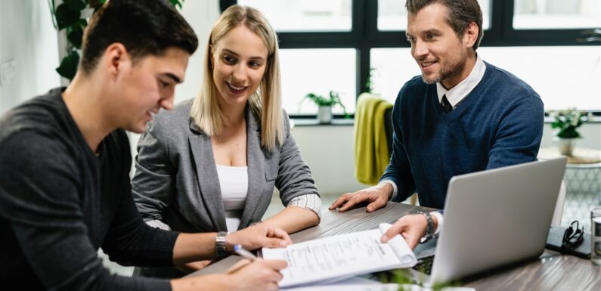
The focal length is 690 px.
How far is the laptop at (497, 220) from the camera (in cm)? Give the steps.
Endpoints: (429, 283), (566, 159)
True size ≈ 36.9 cm
Size in the image = sqrt((566 - 429)^2 + (283 - 159)^2) = 185 px
Depth = focal length * true size / size in the image = 690 * 36.9 / 185 = 137.6 cm
